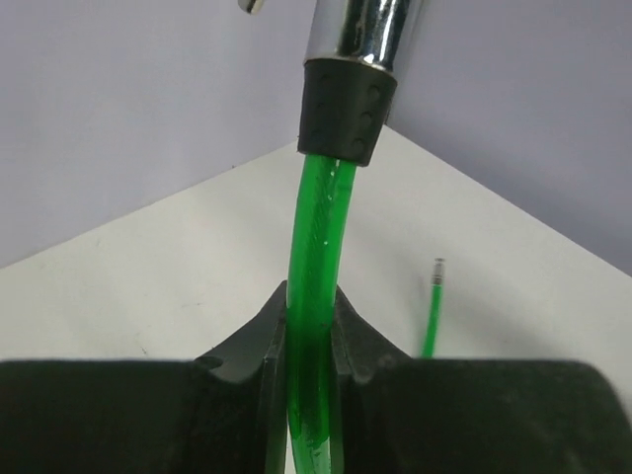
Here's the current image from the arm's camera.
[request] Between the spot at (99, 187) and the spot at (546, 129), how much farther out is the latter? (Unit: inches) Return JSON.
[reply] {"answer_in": 6.4}
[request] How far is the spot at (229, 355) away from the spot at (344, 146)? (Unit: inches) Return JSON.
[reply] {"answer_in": 2.0}
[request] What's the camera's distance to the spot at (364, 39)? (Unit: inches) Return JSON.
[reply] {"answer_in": 2.9}
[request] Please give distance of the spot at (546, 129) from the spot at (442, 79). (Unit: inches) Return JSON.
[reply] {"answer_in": 7.9}
